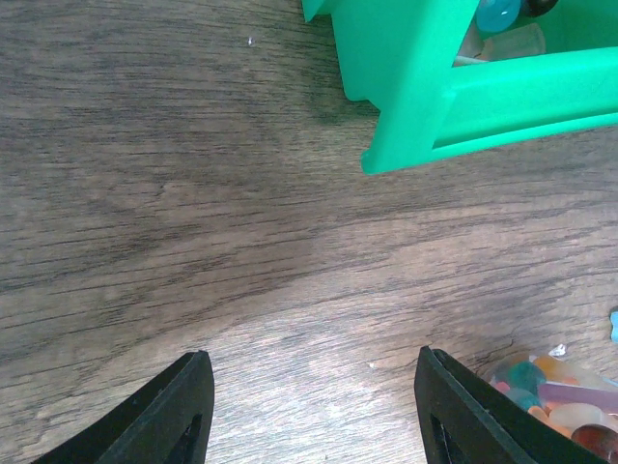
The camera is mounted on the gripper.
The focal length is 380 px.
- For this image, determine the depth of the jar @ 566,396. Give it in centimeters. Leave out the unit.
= 13.4
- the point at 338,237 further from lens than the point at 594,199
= no
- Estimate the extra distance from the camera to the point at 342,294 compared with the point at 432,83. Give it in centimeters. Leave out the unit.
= 5.3
